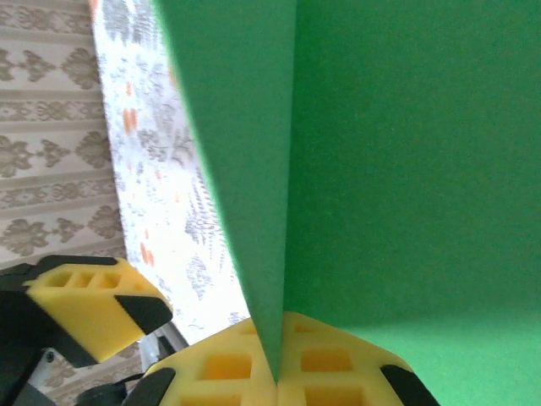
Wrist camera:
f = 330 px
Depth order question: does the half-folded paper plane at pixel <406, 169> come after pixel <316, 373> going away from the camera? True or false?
true
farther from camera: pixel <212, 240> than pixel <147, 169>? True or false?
false
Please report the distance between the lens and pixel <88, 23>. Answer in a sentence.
The camera sees pixel <88, 23> at a depth of 22in.
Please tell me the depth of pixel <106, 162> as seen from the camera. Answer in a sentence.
The camera's distance to pixel <106, 162> comes out to 25in.
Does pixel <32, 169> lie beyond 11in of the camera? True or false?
true
